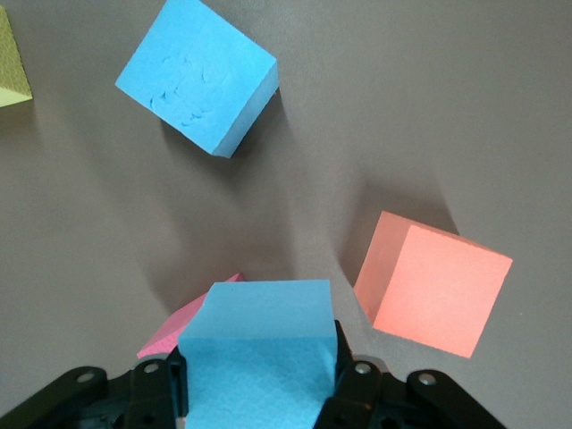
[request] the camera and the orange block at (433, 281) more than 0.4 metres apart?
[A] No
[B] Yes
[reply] A
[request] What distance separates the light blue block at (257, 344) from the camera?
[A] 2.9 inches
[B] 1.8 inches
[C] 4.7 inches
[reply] C
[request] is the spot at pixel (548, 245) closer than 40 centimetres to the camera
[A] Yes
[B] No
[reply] A
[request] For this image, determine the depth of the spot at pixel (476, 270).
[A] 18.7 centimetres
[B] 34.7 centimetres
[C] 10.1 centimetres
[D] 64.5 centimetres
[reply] A
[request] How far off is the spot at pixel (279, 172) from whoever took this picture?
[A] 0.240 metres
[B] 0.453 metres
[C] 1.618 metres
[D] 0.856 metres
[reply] A
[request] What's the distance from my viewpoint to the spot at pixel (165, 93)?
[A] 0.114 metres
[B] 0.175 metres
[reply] B
